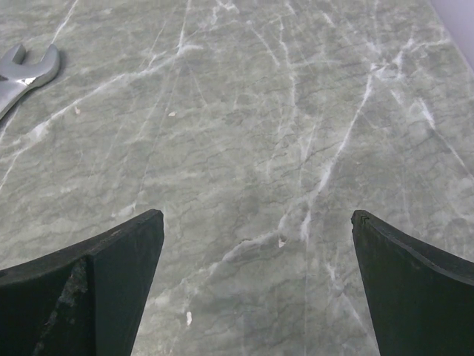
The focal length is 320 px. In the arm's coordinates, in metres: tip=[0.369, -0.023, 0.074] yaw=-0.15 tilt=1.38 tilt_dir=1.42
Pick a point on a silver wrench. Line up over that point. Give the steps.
Silver wrench: pixel (21, 77)
Going straight down, the gripper lands at: (259, 256)
Error right in the picture ≈ -0.197 m
Error up in the picture ≈ 0.141 m
Picture right, in the arm's axes = (cos(yaw), sin(yaw)) = (cos(-0.15), sin(-0.15)) = (0.989, -0.149)
Picture up, in the arm's axes = (-sin(yaw), cos(yaw)) = (0.149, 0.989)
Move = error right × picture right + error up × picture up = -0.197 × (0.989, -0.149) + 0.141 × (0.149, 0.989) = (-0.174, 0.169) m
Target = tip + move = (0.369, -0.023) + (-0.174, 0.169) = (0.195, 0.146) m
Length of the move = √((-0.174)² + 0.169²) = 0.243 m
Lined up to begin with (within 0.02 m)? 0.243 ≥ 0.02, so no
